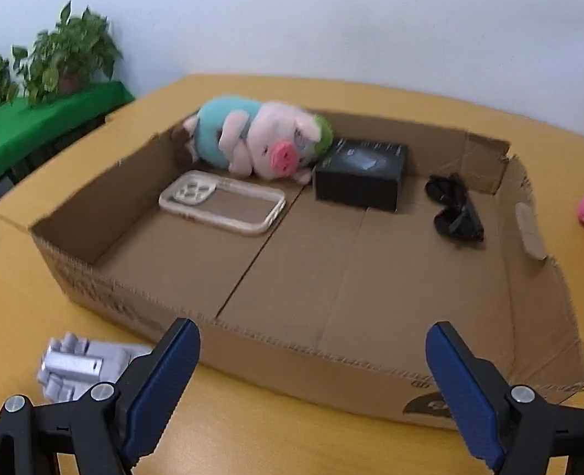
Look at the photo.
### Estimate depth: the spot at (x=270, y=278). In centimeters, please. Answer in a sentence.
The camera is 31.1 cm from the spot at (x=270, y=278).

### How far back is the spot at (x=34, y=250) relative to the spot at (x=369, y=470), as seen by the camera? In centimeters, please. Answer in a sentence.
My estimate is 17.2 cm.

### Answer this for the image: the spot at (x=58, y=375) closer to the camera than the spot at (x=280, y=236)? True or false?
true

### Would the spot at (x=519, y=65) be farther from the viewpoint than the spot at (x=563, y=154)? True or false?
true

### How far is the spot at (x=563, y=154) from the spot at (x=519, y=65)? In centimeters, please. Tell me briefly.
Best guess: 29.0 cm.

